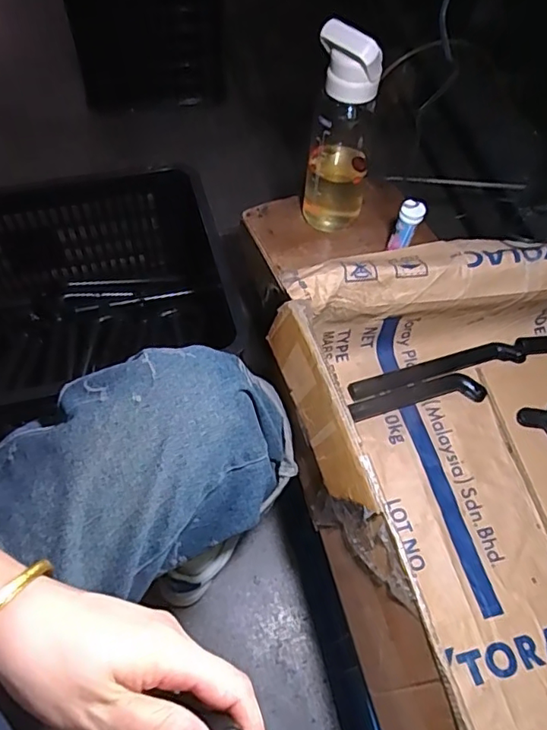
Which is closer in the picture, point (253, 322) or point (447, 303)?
point (447, 303)

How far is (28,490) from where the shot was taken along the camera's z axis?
1.385ft

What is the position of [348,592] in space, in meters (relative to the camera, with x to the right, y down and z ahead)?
(0.077, 0.235, 0.565)

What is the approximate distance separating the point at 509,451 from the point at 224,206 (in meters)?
0.810

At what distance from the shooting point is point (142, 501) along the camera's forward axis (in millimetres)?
424

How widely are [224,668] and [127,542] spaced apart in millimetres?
185

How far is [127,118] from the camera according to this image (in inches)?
53.14

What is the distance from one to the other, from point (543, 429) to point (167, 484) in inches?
19.34

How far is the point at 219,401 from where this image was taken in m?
0.439

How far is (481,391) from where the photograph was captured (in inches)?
28.07

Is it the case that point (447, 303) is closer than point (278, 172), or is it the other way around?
point (447, 303)

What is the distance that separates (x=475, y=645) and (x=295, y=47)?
1.481 meters

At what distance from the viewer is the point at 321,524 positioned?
61.9 centimetres

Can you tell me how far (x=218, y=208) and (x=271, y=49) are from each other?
1.795ft

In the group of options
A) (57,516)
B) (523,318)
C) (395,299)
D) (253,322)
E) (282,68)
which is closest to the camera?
(57,516)

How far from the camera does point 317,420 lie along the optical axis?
1.910 ft

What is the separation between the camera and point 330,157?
802mm

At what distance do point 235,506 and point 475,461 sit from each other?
347mm

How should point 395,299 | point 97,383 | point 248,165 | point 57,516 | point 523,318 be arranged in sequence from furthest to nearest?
point 248,165, point 523,318, point 395,299, point 97,383, point 57,516

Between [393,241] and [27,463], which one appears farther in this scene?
[393,241]

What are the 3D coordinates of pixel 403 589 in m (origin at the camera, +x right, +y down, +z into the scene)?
(0.115, 0.198, 0.483)

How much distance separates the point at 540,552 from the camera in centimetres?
62.6

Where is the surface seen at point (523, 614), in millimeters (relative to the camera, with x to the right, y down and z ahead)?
(269, 269, 590)
